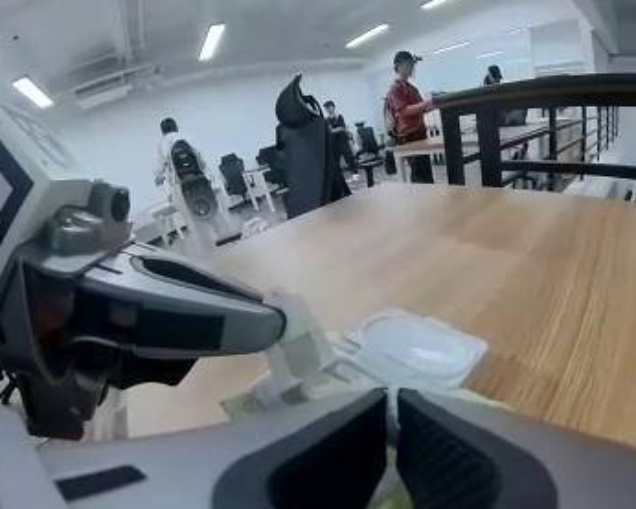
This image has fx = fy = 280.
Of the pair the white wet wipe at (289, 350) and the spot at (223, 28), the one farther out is the spot at (223, 28).
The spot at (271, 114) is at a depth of 5.43 metres.
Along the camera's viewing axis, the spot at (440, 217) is 0.50 metres out.
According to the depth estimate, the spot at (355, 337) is 0.19 metres from the camera.
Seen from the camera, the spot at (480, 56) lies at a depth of 3.69 metres.
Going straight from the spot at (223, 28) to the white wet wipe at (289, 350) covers 4.85 metres.
